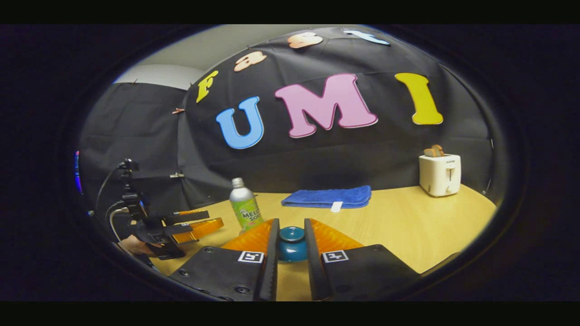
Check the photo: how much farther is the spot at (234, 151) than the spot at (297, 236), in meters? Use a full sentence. The front-to-back separation from the spot at (297, 236) back to the spot at (234, 151) is 0.620 meters.
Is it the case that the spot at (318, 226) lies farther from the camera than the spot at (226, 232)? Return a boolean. False
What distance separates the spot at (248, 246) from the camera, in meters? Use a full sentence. From where the picture was taken, the spot at (248, 246) is about 0.084 meters away.
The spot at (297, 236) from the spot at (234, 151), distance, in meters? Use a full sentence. The estimated distance from the spot at (234, 151) to the spot at (297, 236) is 0.734 meters.
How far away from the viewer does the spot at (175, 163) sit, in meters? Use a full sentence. Measured from the camera, the spot at (175, 163) is 0.627 meters away.
